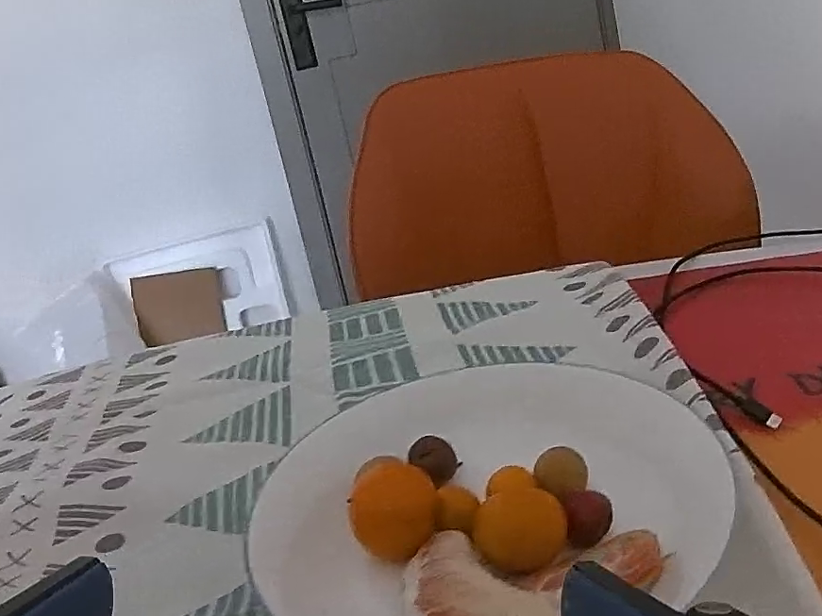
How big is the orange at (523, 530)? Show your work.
Real size ≈ 3.9 cm
Edges: (471, 534), (566, 527)
Size in pixels = sqrt((566 - 471)^2 + (534 - 527)^2) = 95 px
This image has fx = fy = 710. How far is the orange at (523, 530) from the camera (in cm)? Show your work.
Depth = focal length * real size / size in pixels = 710 * 3.9 / 95 = 29.1 cm
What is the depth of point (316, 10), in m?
1.519
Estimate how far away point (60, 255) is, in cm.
182.5
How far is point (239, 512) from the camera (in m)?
0.373
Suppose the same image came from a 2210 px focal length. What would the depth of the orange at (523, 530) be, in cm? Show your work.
Depth = focal length * real size / size in pixels = 2210 * 3.9 / 95 = 90.7 cm
